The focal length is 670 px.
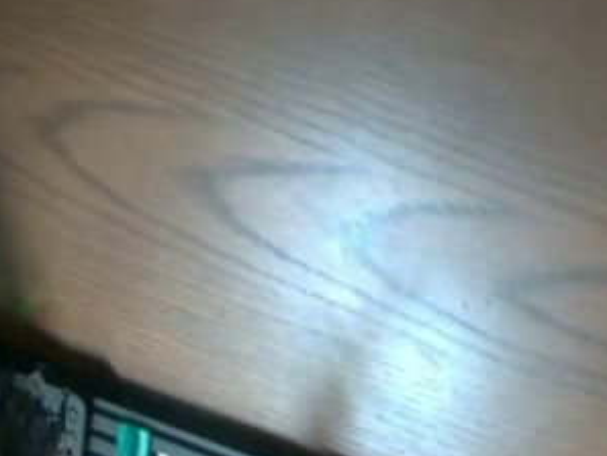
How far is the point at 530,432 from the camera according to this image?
39.5cm

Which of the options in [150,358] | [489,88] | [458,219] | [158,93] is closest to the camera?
[489,88]

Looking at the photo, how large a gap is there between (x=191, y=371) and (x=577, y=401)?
0.819ft

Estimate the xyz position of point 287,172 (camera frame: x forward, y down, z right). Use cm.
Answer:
(38.9, -3.2, -0.9)

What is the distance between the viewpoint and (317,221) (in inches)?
15.50

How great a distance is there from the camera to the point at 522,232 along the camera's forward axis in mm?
356

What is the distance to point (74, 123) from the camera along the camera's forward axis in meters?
0.42

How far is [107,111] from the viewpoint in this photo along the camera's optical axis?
0.41 m

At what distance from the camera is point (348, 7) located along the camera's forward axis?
1.135 feet

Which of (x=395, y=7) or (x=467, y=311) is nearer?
(x=395, y=7)

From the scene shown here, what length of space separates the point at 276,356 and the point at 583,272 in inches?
7.79

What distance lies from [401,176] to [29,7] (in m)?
0.24

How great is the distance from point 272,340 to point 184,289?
0.07 m

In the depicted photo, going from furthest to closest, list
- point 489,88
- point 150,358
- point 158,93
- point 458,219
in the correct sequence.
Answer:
point 150,358 > point 158,93 > point 458,219 > point 489,88

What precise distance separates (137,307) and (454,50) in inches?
10.52

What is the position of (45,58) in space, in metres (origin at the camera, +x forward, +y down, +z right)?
(0.415, -0.104, -0.156)

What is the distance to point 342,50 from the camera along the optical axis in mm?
354

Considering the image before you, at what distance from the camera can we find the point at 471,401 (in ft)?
1.31

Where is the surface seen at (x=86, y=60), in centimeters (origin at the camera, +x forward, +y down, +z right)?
(40.7, -10.1, -12.9)

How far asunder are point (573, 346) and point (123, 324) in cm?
29.2

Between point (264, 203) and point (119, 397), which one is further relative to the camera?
point (119, 397)

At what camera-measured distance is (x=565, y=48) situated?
0.32m

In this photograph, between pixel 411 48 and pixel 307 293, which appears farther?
pixel 307 293
